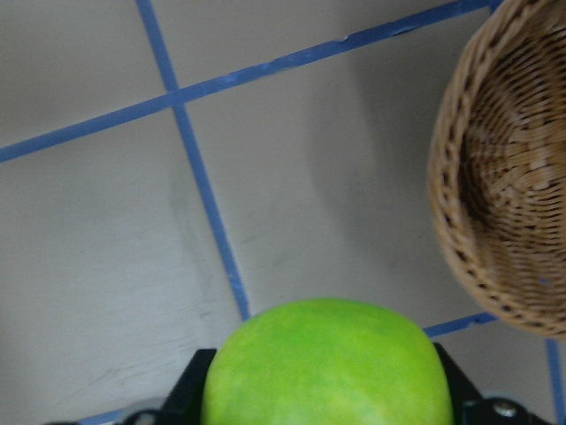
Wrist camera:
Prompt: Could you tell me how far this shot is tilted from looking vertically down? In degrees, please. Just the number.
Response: 13

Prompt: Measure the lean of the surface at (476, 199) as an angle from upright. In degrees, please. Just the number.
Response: 84

